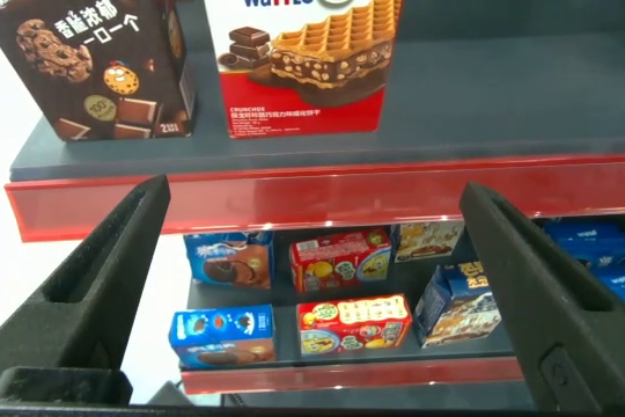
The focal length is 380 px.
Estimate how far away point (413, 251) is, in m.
0.566
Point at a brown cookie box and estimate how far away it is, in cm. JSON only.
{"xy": [101, 96], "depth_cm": 20.1}
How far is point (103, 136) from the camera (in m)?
0.218
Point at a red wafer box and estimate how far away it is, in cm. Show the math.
Position in the image: (362, 323)
Opposite edges: (300, 330), (410, 319)
Apparent size = √((410 − 300)² + (330 − 319)²) = 111 px
Physical size ≈ 13.7 cm
Depth = focal length × physical size / apparent size = 380 × 13.7 / 111 = 46.9 cm
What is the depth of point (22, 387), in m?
0.061
